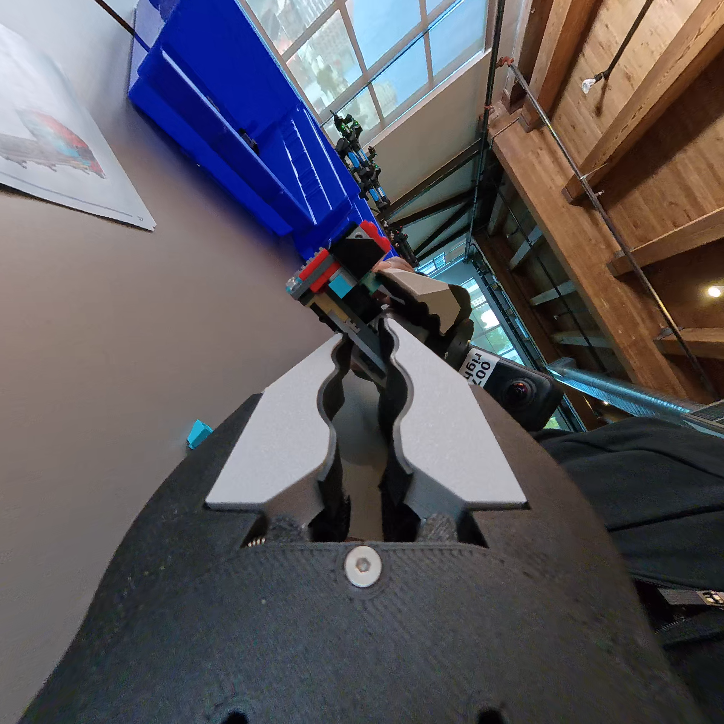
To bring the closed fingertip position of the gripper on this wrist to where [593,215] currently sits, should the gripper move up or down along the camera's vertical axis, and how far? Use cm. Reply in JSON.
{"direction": "up", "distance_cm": 201.0}

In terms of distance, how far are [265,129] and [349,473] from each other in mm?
574

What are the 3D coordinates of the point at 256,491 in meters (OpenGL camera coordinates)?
(-0.023, -0.028, -0.066)

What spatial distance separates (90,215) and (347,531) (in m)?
0.255

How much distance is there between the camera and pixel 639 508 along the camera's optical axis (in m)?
0.256

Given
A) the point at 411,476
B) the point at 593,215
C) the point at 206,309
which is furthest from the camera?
the point at 593,215

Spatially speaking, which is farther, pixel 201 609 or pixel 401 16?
pixel 401 16

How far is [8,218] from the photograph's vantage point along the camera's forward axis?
0.132 meters

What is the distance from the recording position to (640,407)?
387.1cm

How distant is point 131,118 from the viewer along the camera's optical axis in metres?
0.249

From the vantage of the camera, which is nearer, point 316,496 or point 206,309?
point 316,496

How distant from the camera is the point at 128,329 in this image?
155mm

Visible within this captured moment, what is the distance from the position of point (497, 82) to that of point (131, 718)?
577.3 cm

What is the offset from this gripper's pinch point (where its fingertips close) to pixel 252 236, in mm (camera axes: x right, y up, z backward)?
(-122, 123, -186)

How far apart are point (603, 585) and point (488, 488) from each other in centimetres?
2.2

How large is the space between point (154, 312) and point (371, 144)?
4716 mm

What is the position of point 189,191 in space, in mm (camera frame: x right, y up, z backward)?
(-153, 152, -271)

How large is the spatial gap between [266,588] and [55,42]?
0.369 m

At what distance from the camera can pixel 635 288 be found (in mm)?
4053

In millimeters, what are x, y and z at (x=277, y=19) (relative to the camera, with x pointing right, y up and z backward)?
(-661, 2688, -2383)

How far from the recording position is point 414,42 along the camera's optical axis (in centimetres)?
302.8

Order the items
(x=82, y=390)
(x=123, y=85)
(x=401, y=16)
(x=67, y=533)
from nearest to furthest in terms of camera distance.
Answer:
(x=67, y=533) → (x=82, y=390) → (x=123, y=85) → (x=401, y=16)

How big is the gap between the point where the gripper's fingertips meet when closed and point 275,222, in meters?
0.296

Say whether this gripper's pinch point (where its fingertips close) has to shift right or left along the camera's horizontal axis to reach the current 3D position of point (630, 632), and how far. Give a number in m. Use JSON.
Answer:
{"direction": "right", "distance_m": 0.041}

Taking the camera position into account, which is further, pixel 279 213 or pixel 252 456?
pixel 279 213

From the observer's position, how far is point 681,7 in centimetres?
223.4

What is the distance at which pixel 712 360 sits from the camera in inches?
137.44
